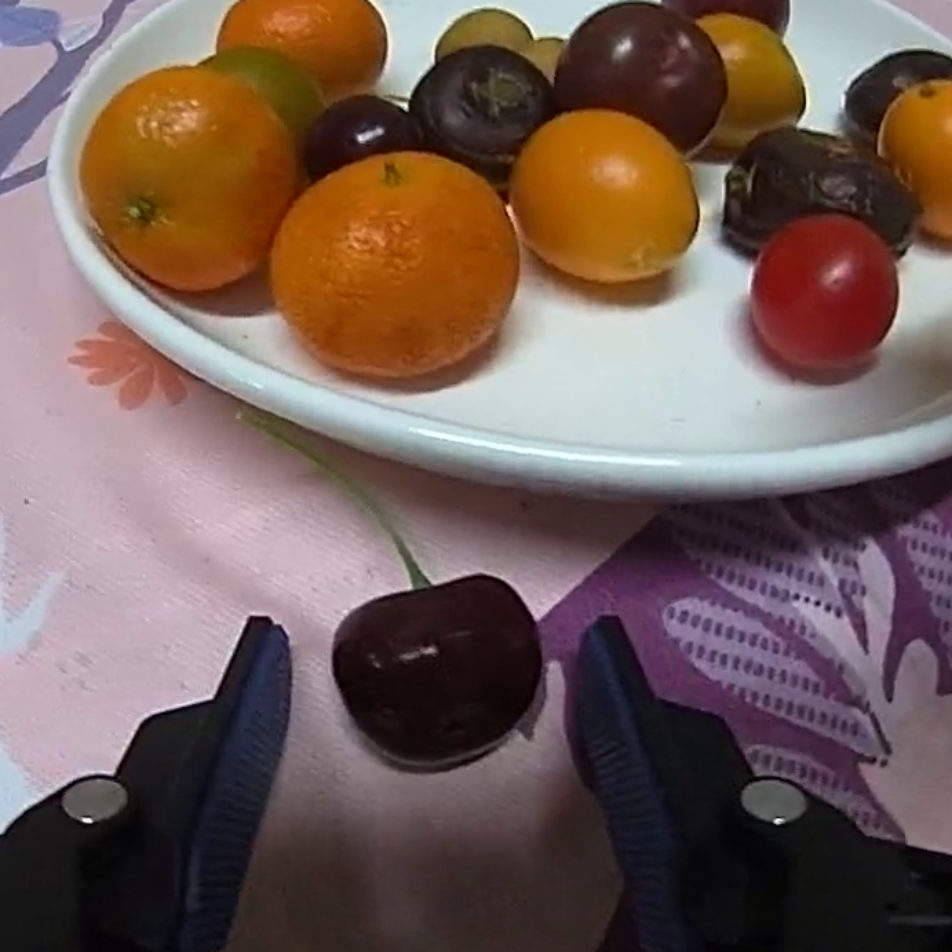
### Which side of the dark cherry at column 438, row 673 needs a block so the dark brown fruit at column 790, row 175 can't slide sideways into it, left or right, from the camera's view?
right

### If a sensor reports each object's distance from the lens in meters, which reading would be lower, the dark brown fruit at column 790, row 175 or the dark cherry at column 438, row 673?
the dark cherry

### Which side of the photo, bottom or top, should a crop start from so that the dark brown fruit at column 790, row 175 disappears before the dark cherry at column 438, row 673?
top

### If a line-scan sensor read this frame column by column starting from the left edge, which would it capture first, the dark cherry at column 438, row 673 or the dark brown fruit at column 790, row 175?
the dark cherry

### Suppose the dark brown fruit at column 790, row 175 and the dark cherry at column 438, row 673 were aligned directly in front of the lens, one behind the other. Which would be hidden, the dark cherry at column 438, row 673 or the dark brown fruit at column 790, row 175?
the dark brown fruit

